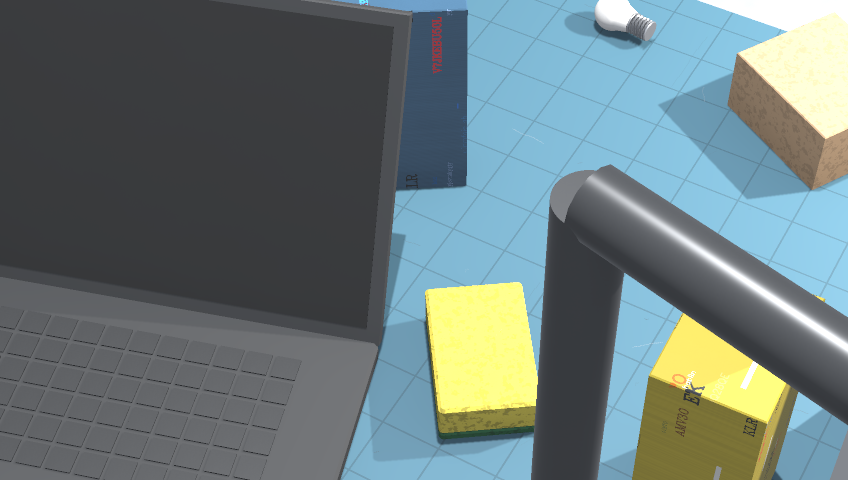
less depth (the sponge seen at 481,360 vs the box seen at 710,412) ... box
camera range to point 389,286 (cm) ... 103
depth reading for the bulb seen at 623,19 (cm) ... 118
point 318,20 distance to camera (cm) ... 92
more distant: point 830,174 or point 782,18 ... point 782,18
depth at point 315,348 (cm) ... 99
